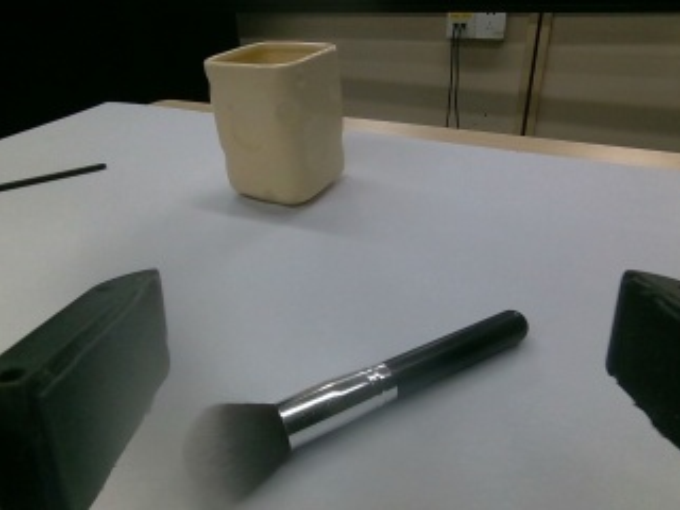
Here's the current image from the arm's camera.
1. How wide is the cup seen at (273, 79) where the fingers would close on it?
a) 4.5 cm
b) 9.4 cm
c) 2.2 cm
b)
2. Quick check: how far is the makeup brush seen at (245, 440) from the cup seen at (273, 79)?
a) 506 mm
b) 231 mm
b)
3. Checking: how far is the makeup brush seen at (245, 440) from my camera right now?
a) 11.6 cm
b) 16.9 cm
b)
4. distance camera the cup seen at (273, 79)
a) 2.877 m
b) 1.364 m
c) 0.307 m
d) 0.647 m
c)
